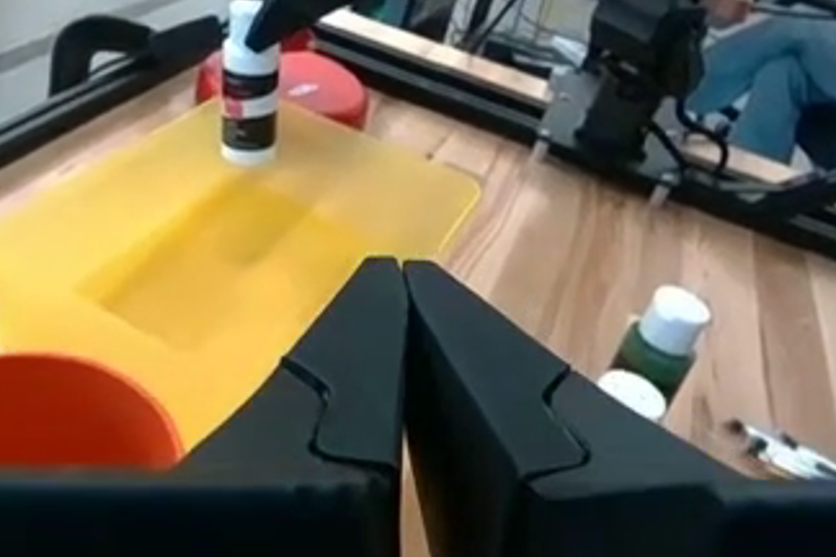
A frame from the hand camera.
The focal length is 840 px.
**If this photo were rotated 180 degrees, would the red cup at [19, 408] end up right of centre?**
yes

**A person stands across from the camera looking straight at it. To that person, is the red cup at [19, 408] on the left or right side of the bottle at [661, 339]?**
right

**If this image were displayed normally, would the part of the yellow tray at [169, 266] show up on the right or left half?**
left

